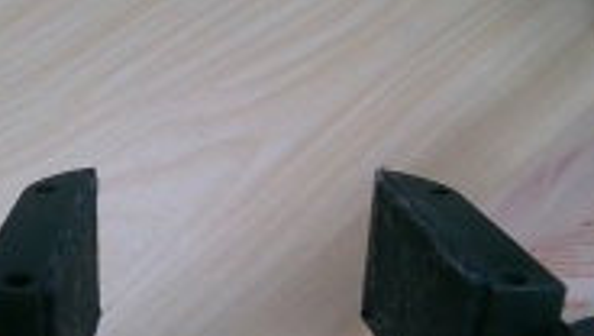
Can you estimate how far point x=479, y=237 is from point x=175, y=147?
(A) 2.3 inches
(B) 5.0 inches
(C) 7.4 inches
(D) 3.4 inches
Answer: (C) 7.4 inches
Any idea how far point x=17, y=276 is from point x=259, y=224?
(A) 4.2 inches
(B) 2.6 inches
(C) 7.0 inches
(D) 1.5 inches
Answer: (C) 7.0 inches
depth of point x=175, y=147
(A) 5.1 inches
(B) 10.5 inches
(C) 44.7 inches
(D) 21.6 inches
Answer: (B) 10.5 inches
Depth estimate for point x=434, y=298, please.
(A) 3.6 inches
(B) 6.9 inches
Answer: (A) 3.6 inches
